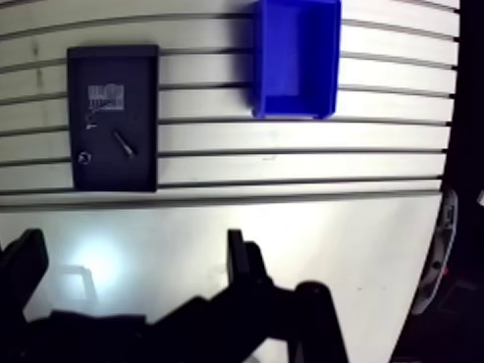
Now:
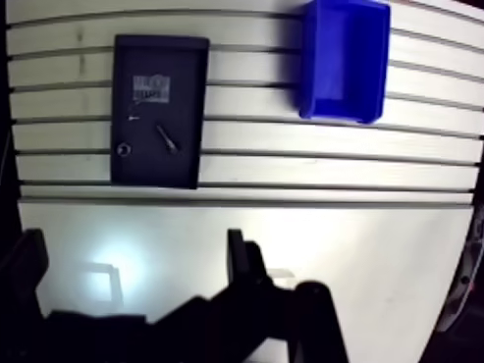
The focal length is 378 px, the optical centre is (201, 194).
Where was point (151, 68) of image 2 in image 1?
[105, 77]
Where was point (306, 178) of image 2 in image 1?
[265, 174]
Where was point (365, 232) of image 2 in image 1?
[331, 223]
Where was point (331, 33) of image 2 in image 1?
[283, 29]
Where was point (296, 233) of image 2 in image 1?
[259, 227]
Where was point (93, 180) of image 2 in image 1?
[58, 187]
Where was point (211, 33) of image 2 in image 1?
[162, 39]
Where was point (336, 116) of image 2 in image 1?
[290, 112]
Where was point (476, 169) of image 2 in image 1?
[443, 155]
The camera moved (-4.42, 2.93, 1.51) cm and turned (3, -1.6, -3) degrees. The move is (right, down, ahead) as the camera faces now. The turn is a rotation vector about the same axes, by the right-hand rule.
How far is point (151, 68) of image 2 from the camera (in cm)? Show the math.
Match in image 1: (105, 77)
Lens distortion: too large to triangulate
Depth by eye ≈ 49.5 cm
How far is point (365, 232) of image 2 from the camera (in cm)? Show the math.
Match in image 1: (331, 223)
Lens distortion: too large to triangulate
Depth by eye ≈ 57.1 cm
